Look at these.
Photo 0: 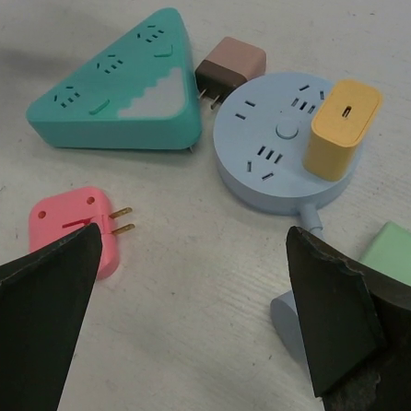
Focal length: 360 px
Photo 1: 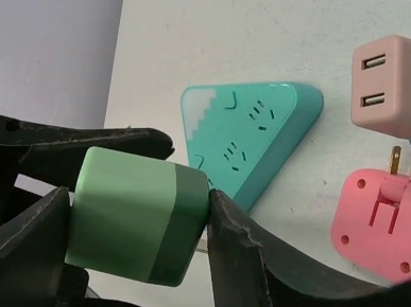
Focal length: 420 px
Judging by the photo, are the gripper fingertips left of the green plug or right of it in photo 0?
Left.
